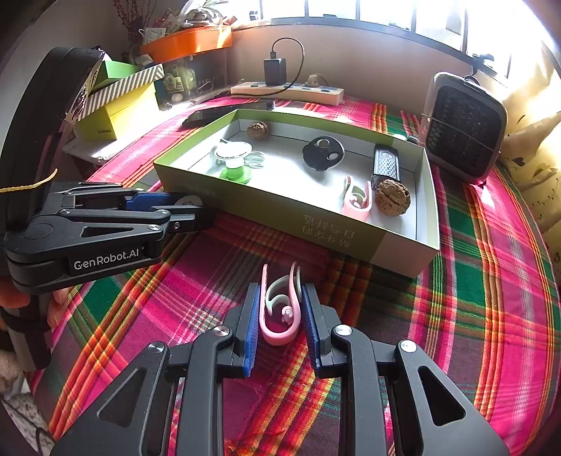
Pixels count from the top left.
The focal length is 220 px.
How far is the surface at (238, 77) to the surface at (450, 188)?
~67.3 cm
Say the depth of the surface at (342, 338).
~7.1 cm
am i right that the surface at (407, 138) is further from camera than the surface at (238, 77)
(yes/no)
no
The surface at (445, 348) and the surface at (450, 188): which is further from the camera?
the surface at (450, 188)
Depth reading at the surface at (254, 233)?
~16.2 cm
